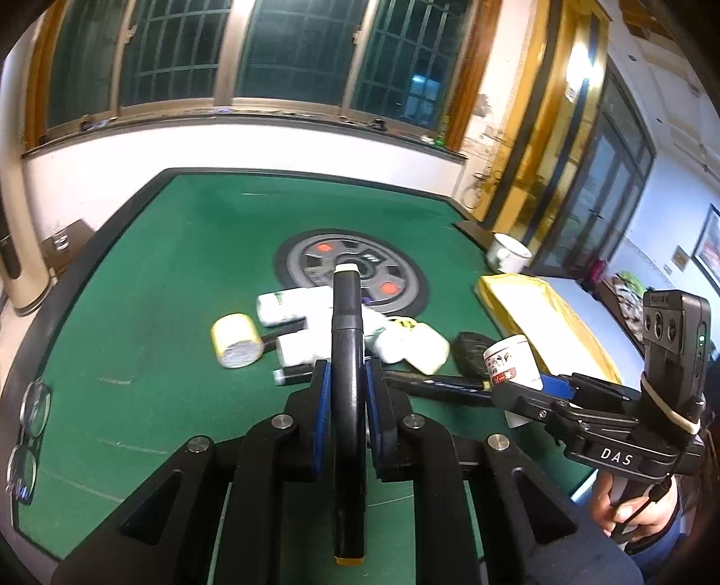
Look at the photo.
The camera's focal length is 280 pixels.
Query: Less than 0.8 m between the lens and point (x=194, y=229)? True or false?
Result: True
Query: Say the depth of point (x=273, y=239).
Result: Roughly 0.407 m
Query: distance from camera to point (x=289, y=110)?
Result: Roughly 1.117 m
